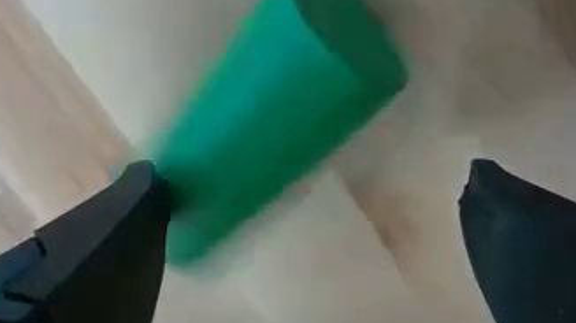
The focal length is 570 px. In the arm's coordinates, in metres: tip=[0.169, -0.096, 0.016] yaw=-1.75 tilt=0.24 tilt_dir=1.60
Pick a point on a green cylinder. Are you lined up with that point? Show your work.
Green cylinder: at (281, 106)
Spot straight below the gripper: (327, 143)
Error right in the image ≈ -0.003 m
Error up in the image ≈ 0.024 m
Image right, in the arm's axes = (cos(yaw), sin(yaw)) = (cos(-1.75), sin(-1.75)) = (-0.178, -0.984)
Image up, in the arm's axes = (-sin(yaw), cos(yaw)) = (0.984, -0.178)
Move = error right × image right + error up × image up = -0.003 × (-0.178, -0.984) + 0.024 × (0.984, -0.178) = (0.024, -0.001) m
Target = tip + move = (0.169, -0.096) + (0.024, -0.001) = (0.193, -0.097) m
Length of the move = √(0.024² + (-0.001)²) = 0.024 m
Lined up (within 0.02 m)? 0.024 ≥ 0.02, so no
